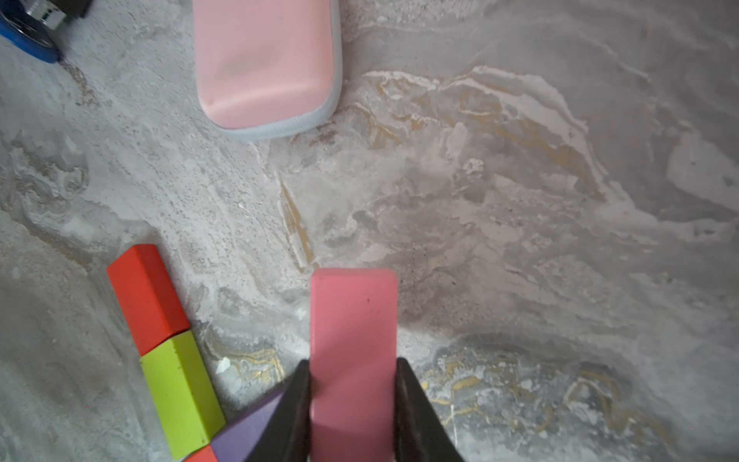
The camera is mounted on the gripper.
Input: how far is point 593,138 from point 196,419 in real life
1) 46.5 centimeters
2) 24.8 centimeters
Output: 2) 24.8 centimeters
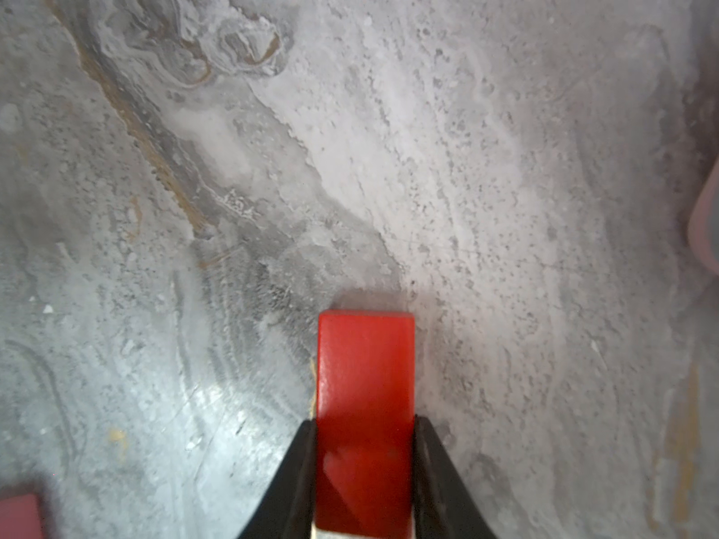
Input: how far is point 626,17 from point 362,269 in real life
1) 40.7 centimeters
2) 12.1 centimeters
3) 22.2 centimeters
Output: 2) 12.1 centimeters
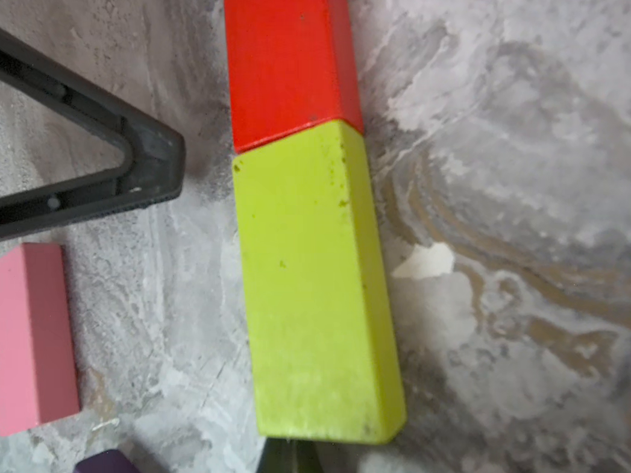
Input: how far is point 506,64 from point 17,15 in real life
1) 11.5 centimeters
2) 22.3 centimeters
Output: 2) 22.3 centimeters
